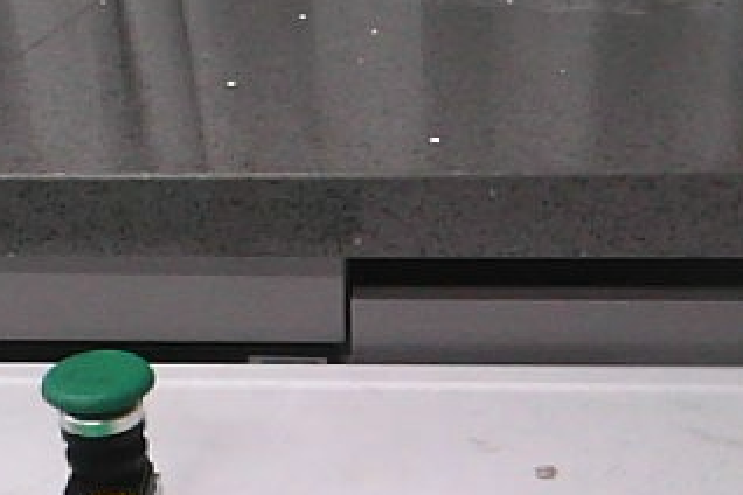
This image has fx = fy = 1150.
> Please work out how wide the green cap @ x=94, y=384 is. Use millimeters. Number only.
37
